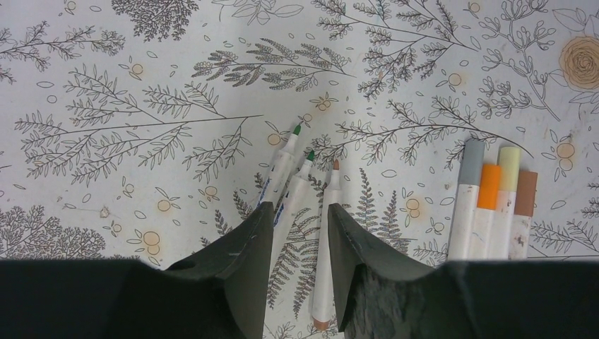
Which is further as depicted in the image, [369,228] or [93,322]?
[369,228]

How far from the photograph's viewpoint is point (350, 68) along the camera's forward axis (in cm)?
21.4

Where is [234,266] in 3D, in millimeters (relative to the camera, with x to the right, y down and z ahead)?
(-17, 23, 74)

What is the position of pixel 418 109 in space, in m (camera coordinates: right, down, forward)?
(0.082, -0.045, 0.215)

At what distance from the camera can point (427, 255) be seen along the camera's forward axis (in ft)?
0.695

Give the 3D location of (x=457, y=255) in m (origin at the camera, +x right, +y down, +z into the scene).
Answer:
(0.105, 0.056, 0.206)

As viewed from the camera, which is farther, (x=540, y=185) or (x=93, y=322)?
(x=540, y=185)

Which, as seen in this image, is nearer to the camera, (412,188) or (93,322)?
(93,322)

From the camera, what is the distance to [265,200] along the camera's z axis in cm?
19.8

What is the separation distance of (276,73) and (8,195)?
202 millimetres

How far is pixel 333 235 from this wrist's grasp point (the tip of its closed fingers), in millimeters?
32

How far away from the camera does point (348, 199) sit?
21.2cm

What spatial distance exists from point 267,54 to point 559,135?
216 mm

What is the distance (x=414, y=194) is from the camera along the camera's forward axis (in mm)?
213

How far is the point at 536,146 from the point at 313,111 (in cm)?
16.1

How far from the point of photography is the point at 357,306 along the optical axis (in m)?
0.069

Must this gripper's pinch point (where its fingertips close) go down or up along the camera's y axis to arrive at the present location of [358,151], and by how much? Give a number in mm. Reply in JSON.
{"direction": "up", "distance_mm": 33}

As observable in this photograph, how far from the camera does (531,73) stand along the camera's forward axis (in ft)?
0.713

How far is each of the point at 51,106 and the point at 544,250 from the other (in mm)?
360

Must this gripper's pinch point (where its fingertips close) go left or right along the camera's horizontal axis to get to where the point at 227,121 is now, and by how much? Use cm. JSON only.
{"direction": "left", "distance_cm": 5.1}

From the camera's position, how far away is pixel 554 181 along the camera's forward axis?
215 millimetres

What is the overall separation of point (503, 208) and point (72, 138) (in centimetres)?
29.7

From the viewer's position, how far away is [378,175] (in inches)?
8.38

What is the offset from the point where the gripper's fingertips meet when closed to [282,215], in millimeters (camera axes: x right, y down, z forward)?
(-12, 10, 52)

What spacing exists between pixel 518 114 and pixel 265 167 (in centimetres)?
18.4
